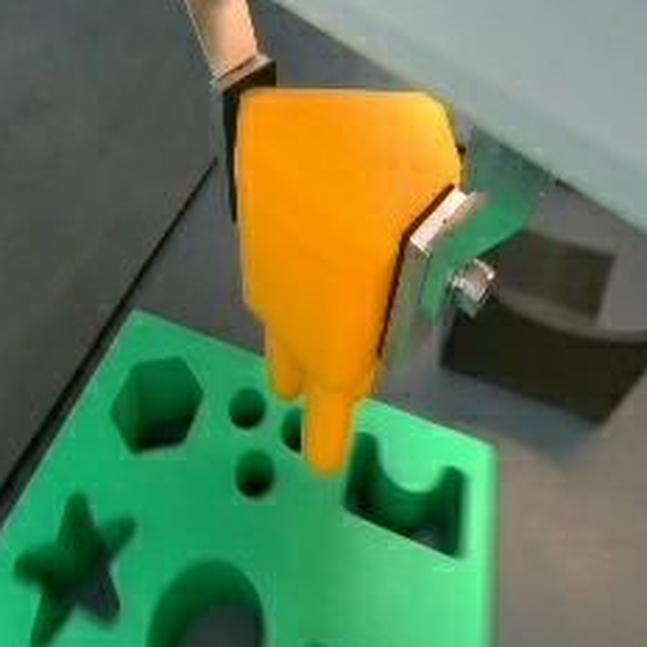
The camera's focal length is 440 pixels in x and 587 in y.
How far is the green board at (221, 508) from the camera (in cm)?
22.5
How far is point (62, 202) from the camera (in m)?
0.317
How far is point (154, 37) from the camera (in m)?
0.402
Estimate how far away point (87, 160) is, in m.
0.336
